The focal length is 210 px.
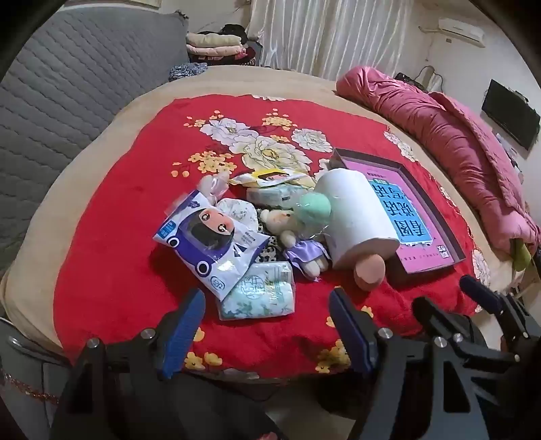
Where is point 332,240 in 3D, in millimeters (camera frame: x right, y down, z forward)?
(78, 4, 247)

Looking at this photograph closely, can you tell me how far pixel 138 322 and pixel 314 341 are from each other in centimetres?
19.3

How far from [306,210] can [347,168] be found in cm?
20.1

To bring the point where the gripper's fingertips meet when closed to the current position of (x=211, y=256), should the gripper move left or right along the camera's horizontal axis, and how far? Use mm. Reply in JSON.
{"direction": "left", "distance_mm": 51}

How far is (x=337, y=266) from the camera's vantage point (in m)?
0.25

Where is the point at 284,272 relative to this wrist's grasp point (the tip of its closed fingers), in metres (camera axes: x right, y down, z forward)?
(0.017, 0.002, 0.080)

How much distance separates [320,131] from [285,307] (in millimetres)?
515

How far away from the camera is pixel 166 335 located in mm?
73

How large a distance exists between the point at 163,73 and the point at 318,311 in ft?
4.59

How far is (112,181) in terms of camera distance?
29.4 cm

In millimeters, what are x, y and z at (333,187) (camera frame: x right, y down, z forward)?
(86, -64, 259)

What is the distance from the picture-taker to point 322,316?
217 millimetres

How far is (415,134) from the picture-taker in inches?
30.12

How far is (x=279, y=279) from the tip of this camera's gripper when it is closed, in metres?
0.08

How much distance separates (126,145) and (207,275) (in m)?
0.45

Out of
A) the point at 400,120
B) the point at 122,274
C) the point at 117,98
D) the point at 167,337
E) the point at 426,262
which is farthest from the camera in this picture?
the point at 400,120

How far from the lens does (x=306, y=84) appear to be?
1022mm

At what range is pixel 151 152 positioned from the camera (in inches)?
14.14

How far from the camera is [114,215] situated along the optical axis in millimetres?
251

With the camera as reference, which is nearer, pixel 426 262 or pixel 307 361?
pixel 307 361

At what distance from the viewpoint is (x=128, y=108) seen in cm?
55.5

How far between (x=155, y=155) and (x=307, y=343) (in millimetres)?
419

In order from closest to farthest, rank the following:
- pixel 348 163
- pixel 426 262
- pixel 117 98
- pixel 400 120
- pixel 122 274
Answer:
pixel 122 274 → pixel 426 262 → pixel 348 163 → pixel 117 98 → pixel 400 120

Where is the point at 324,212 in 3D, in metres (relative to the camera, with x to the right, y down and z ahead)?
(0.065, -0.028, 0.236)

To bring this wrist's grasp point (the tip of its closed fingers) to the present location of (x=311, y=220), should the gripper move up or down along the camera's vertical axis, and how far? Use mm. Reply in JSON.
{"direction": "up", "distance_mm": 53}

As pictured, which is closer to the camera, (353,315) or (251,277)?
(353,315)

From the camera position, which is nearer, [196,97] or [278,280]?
[278,280]
